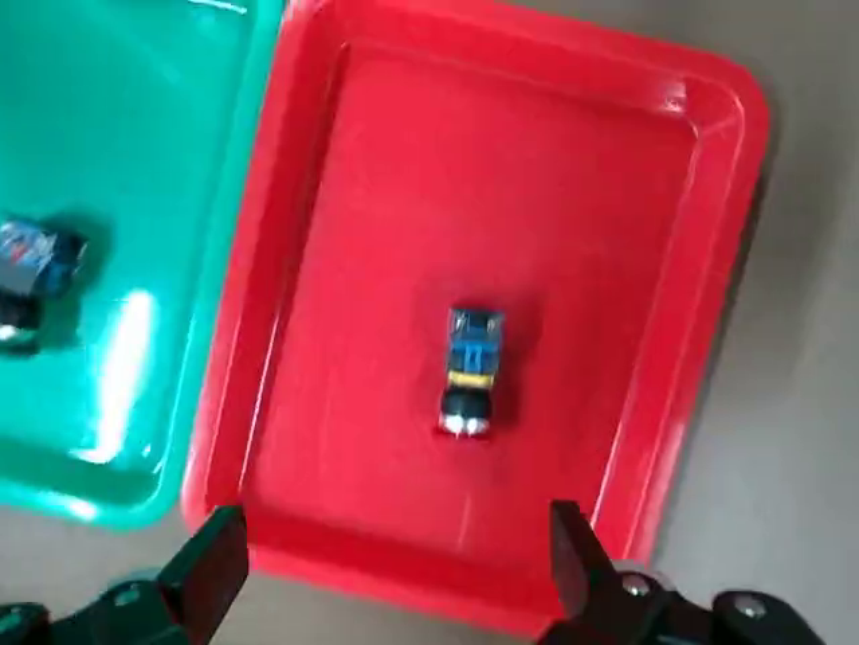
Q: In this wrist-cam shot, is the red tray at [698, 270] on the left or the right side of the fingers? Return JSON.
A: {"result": "right"}
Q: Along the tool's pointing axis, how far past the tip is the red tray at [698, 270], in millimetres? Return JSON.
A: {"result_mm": 132}
